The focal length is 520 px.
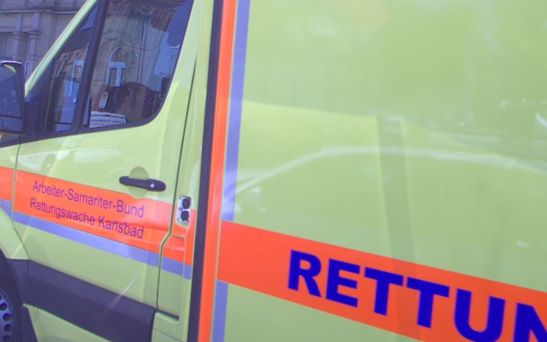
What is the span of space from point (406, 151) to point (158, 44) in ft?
3.53

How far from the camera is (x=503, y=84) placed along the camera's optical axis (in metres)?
1.41

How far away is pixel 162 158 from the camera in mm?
2039

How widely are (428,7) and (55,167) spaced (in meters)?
1.81

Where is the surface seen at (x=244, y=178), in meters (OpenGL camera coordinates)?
(-0.10, -0.03, -1.78)

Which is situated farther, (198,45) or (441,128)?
(198,45)

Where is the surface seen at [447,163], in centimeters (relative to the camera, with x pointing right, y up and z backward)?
(41, 2, -126)

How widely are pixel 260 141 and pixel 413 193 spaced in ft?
1.61

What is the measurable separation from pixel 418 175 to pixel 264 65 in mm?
616

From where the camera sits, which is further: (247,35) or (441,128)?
(247,35)

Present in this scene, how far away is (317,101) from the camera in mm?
1409

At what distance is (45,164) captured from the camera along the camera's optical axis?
2.43m

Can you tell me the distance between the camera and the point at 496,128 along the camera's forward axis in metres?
1.18

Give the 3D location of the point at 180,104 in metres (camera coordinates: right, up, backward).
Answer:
(-0.37, 0.25, -2.05)

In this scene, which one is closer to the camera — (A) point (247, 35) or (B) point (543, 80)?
(B) point (543, 80)

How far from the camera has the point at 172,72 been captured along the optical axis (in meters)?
1.98

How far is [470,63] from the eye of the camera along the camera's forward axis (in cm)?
121

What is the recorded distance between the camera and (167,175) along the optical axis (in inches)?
79.7

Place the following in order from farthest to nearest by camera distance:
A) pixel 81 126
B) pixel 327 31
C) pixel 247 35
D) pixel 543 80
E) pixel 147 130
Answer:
pixel 81 126 > pixel 147 130 > pixel 247 35 > pixel 327 31 > pixel 543 80

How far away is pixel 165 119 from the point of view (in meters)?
2.07

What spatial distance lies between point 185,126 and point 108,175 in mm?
436

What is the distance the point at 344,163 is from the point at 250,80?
0.44 metres

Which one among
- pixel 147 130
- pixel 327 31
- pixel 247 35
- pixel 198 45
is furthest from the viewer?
pixel 147 130
